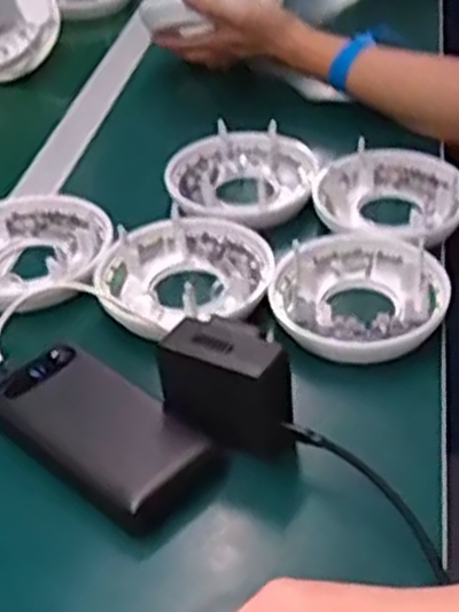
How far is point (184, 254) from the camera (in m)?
0.675
